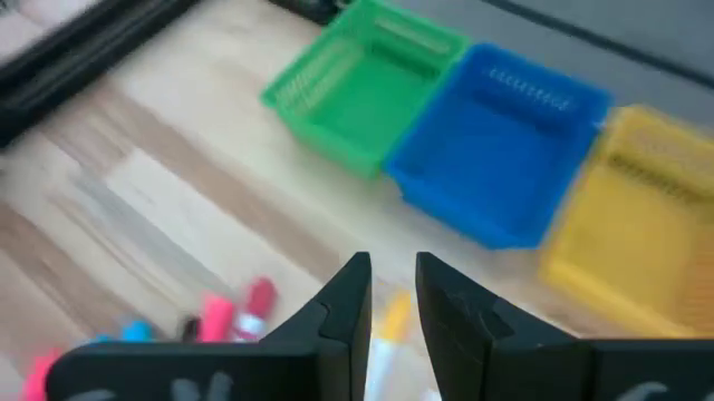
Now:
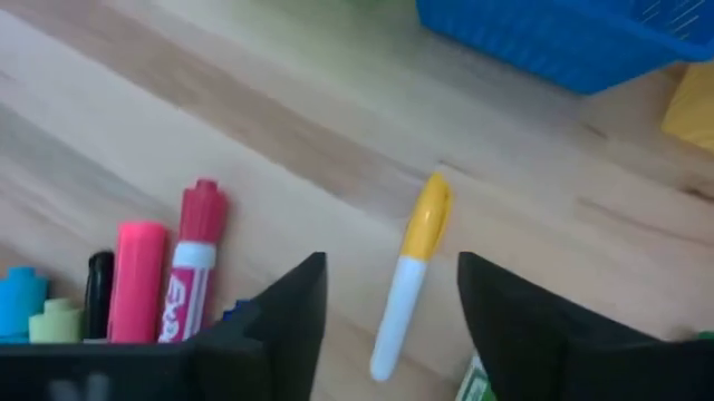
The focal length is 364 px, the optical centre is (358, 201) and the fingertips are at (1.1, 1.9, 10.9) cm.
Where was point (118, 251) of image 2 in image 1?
[204, 316]
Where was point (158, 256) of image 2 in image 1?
[228, 322]
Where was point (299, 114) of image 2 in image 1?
[324, 241]
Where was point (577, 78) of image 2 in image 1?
[484, 240]
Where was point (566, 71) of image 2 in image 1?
[478, 236]
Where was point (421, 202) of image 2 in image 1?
[395, 306]
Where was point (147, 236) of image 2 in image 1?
[224, 308]
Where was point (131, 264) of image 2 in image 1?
[213, 324]
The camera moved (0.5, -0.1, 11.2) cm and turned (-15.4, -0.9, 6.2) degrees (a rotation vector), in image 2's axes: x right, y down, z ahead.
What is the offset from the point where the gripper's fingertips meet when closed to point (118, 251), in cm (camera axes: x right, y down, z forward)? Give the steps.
Same point in image 1: (204, 316)
Lens distortion: small
Without the rotation = (204, 316) rotated by (15.4, 0.9, -6.2) degrees = (226, 229)
Parallax in x = 226 − 118 = 108 px
Pixels from centre = 226 − 358 = -132 px
Depth = (focal length × move right − pixels from centre × move ahead) ÷ parallax = (364 × 0.5 − (-132) × 11.2) ÷ 108 = (182 − (-1478.4)) ÷ 108 = 1660.4 ÷ 108 = 15.4 cm
Right of the camera = (x − centre x) × depth ÷ focal length = (118 − 358) × 15.4 ÷ 364 = -10.2 cm
Down from the camera = (y − centre y) × depth ÷ focal length = (251 − 201) × 15.4 ÷ 364 = 2.1 cm
From the fingertips = (right, down, depth) − fingertips = (-10.2, 2.1, 15.4) − (1.1, 1.9, 10.9) = (-11.3, 0.2, 4.5) cm
Between the fingers? no
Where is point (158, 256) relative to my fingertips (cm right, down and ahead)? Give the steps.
Same point in image 1: (228, 322)
Lens distortion: small
Without the rotation = (228, 322) rotated by (15.4, 0.9, -6.2) degrees = (249, 232)
Parallax in x = 249 − 158 = 91 px
Pixels from centre = 249 − 358 = -109 px
Depth = (focal length × move right − pixels from centre × move ahead) ÷ parallax = (364 × 0.5 − (-109) × 11.2) ÷ 91 = (182 − (-1220.8)) ÷ 91 = 1402.8 ÷ 91 = 15.4 cm
Right of the camera = (x − centre x) × depth ÷ focal length = (158 − 358) × 15.4 ÷ 364 = -8.5 cm
Down from the camera = (y − centre y) × depth ÷ focal length = (256 − 201) × 15.4 ÷ 364 = 2.3 cm
From the fingertips = (right, down, depth) − fingertips = (-8.5, 2.3, 15.4) − (1.1, 1.9, 10.9) = (-9.6, 0.4, 4.5) cm
Between the fingers? no
